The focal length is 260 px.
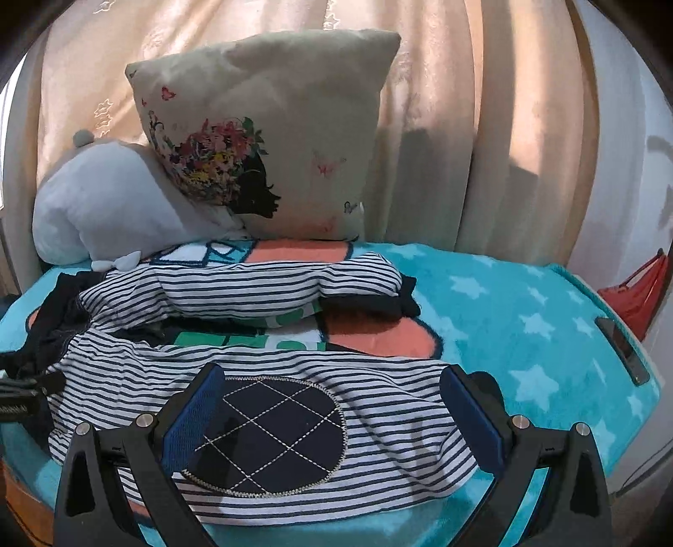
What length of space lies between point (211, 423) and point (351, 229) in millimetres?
317

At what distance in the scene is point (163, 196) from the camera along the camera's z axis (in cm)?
28.8

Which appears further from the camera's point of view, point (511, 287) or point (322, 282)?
point (511, 287)

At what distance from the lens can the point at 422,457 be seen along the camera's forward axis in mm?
119

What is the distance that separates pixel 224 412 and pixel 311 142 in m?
0.274

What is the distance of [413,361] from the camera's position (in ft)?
0.569

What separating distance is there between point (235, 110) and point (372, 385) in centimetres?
29.8

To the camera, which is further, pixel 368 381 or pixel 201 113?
pixel 201 113

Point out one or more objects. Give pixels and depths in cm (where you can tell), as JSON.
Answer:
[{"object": "phone", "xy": [623, 349]}, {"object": "curtain", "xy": [484, 118], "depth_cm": 29.5}, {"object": "floral cushion", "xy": [269, 139], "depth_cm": 24.8}, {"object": "dark cuff", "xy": [400, 299], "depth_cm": 24.0}, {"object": "red bag", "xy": [639, 290]}]

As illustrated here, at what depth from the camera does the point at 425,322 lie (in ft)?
0.810

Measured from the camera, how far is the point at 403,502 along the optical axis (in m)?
0.104

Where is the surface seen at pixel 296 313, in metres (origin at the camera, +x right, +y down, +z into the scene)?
(-0.030, 0.020, 0.211)

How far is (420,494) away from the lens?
107 millimetres

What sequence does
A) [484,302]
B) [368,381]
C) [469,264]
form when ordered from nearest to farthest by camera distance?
1. [368,381]
2. [484,302]
3. [469,264]

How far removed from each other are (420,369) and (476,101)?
40.4cm

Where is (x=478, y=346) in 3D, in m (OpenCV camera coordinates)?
(0.142, 0.055, 0.220)

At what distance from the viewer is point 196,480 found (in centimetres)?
10.2

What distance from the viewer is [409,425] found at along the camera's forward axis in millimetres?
133
